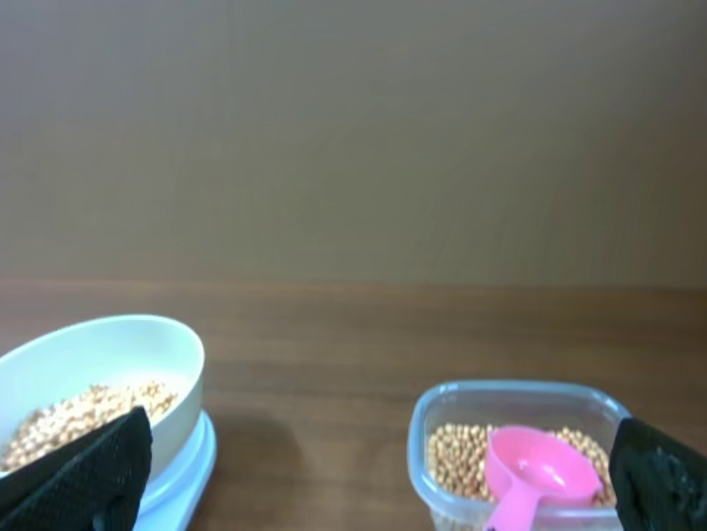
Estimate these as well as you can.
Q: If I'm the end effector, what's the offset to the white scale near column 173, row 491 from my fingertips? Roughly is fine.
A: The fingertips need to go 0.15 meters to the left, 0.22 meters down and 0.17 meters forward.
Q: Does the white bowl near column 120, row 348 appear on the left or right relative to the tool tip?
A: Left, no doubt.
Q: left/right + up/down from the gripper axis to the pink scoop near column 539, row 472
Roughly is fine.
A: The in-plane displacement from the gripper axis to the pink scoop near column 539, row 472 amounts to 0.11 meters to the right and 0.21 meters down.
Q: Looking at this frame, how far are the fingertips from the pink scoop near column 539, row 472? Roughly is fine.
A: I'd put it at 0.30 meters.
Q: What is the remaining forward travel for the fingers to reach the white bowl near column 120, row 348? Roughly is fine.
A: Around 0.28 meters forward.
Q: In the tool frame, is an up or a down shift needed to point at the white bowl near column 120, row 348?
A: To aim directly at the white bowl near column 120, row 348, the end effector must shift, in its own frame, down.
